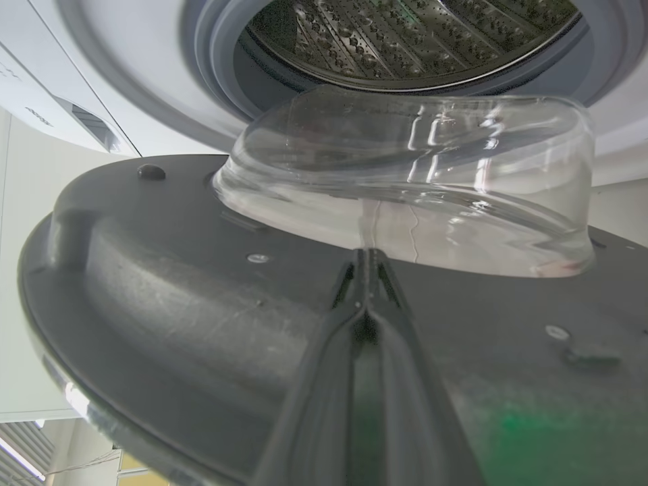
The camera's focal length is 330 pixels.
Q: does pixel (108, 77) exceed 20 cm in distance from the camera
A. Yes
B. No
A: A.
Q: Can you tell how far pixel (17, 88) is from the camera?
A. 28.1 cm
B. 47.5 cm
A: A.
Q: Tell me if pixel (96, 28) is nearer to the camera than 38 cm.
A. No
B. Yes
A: B.
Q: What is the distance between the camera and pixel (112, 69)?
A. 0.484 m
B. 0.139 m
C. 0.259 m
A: C.
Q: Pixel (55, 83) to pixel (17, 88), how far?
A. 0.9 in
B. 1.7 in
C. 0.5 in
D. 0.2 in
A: B.
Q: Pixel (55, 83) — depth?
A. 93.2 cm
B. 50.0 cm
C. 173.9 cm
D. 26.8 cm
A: D.
